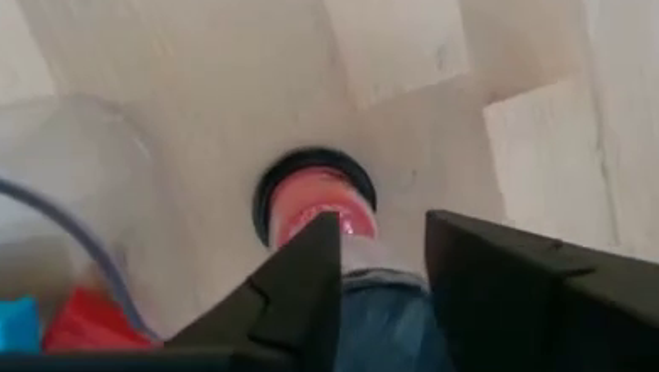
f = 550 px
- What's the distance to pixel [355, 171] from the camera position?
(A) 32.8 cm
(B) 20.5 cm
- (B) 20.5 cm
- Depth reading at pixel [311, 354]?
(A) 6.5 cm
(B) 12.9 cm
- (A) 6.5 cm
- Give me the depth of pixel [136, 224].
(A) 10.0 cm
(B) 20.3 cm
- (B) 20.3 cm
